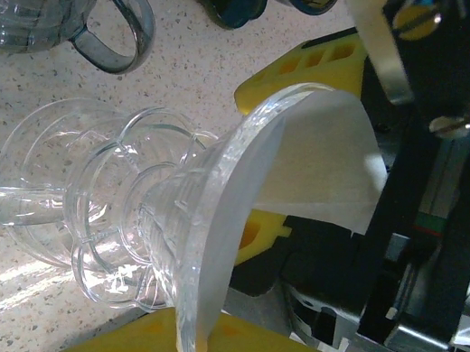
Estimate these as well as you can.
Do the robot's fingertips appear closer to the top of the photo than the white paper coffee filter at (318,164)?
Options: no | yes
no
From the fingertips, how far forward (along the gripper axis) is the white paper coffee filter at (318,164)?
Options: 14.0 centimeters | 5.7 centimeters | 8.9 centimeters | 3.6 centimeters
5.7 centimeters
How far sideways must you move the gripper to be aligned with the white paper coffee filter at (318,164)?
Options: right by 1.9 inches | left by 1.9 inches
right by 1.9 inches
